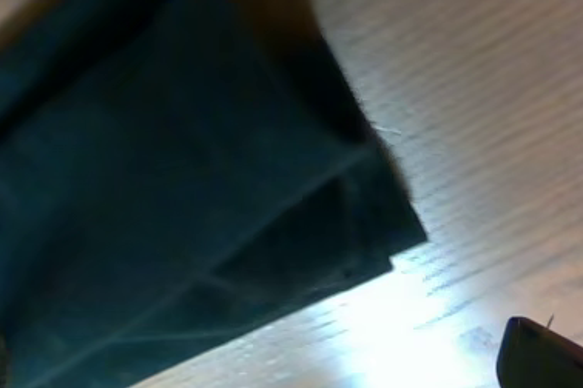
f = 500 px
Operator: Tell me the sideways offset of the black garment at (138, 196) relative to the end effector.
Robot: 3.2 centimetres to the left
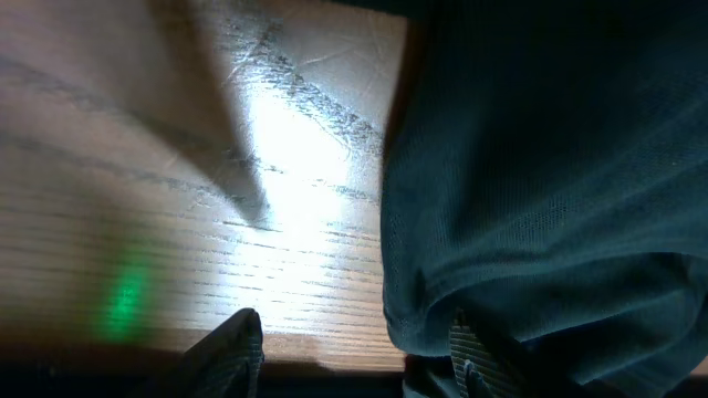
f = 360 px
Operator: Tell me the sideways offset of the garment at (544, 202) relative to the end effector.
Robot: 5.2 centimetres to the right
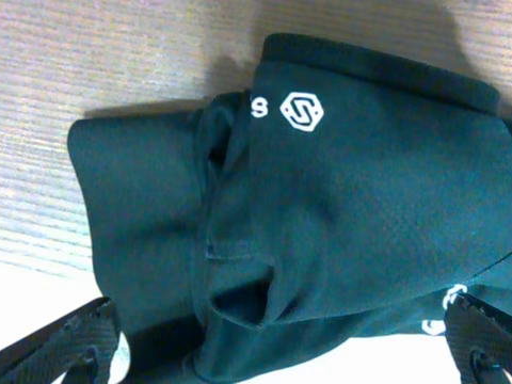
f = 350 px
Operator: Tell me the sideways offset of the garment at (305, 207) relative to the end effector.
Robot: 1.0 centimetres to the right
